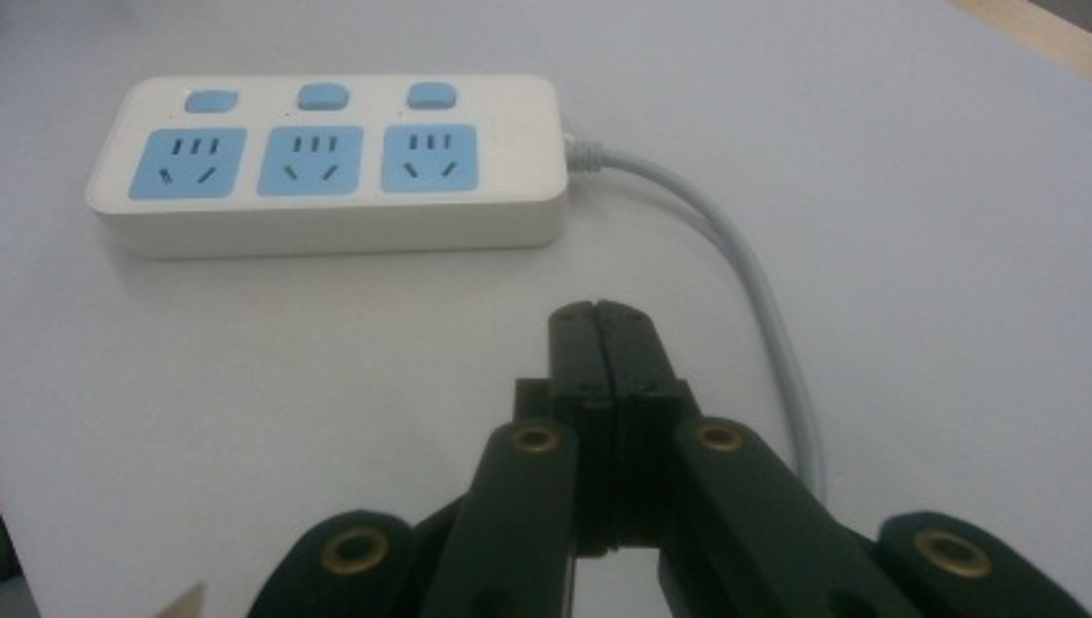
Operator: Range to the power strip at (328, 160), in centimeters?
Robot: 20.2 cm
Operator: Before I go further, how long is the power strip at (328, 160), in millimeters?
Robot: 164 mm
